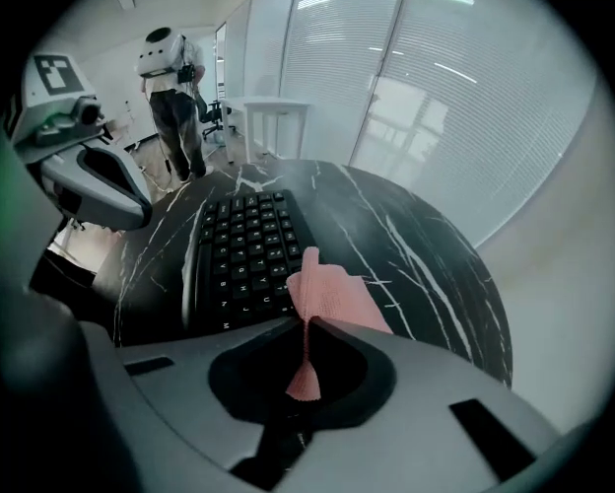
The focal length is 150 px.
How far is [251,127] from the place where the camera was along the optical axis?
90.0 centimetres

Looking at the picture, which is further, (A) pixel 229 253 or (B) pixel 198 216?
(B) pixel 198 216

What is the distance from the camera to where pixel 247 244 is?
160 millimetres

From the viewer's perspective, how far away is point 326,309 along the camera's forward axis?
0.115 m

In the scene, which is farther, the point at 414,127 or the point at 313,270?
the point at 414,127

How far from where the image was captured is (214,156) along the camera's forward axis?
1.742 meters

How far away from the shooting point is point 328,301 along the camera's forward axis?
0.385 feet

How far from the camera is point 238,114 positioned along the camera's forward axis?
78.46 inches

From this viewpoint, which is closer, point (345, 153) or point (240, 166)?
point (240, 166)

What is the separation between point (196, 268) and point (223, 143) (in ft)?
9.155

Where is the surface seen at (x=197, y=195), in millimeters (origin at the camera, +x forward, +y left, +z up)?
(220, 193, 88)

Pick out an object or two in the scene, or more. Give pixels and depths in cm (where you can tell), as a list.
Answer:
- keys (241, 254): 14.9 cm
- person (172, 88)
- cloth (329, 288): 12.2 cm

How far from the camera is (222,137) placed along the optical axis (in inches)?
78.28

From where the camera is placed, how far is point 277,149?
166.3 centimetres

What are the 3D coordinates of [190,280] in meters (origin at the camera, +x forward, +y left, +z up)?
(0.141, 0.132, -0.039)

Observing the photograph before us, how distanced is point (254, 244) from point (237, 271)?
0.121 feet

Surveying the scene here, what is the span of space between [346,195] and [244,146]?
2473mm

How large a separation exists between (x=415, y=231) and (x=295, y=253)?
9.51 inches
